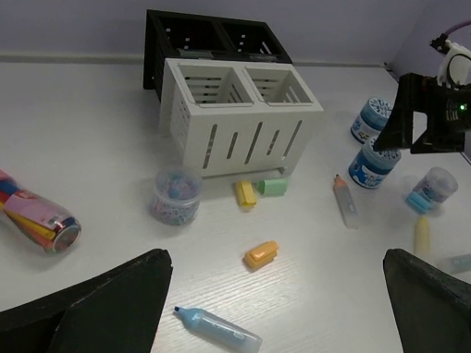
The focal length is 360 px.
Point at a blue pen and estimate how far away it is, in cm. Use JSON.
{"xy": [200, 322], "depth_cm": 39.0}
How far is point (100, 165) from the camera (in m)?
0.473
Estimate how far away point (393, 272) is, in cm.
13.8
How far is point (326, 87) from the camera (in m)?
0.789
